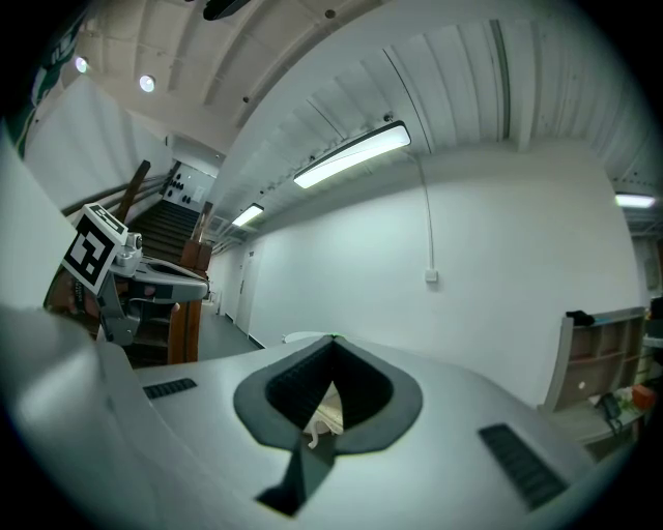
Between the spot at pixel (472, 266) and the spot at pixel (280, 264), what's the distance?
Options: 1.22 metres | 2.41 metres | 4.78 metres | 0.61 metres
2.41 metres
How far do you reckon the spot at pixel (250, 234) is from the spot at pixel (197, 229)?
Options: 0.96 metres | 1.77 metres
1.77 metres
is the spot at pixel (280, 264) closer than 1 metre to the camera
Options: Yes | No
No
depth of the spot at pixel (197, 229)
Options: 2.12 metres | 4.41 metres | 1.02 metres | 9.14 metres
2.12 metres
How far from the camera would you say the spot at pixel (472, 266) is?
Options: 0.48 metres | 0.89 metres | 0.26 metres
0.89 metres
